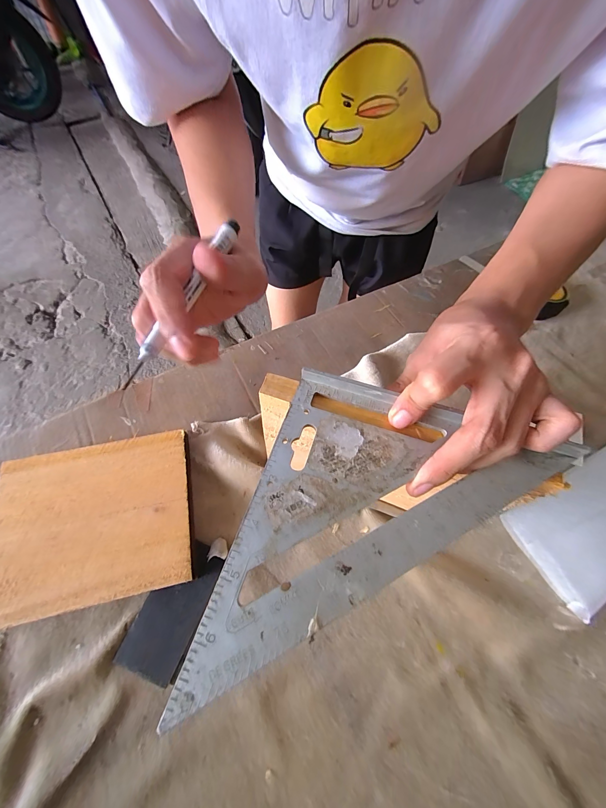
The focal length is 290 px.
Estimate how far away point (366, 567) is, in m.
0.147
